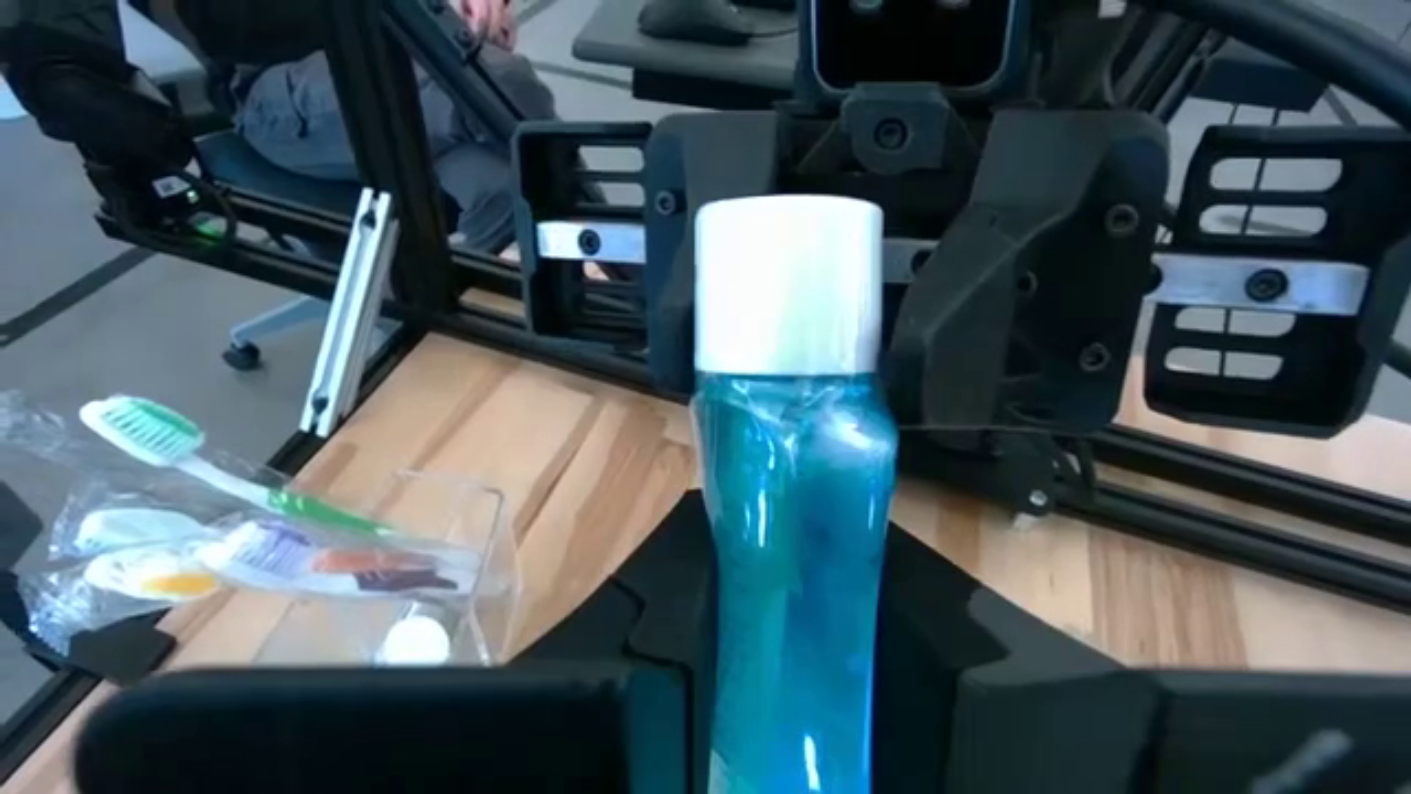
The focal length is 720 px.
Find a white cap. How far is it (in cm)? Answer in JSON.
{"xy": [788, 281], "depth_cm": 8.5}
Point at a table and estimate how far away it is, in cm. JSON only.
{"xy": [607, 475], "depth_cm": 43.4}
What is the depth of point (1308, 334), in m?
0.138
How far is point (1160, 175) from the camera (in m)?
0.122
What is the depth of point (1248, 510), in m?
0.434
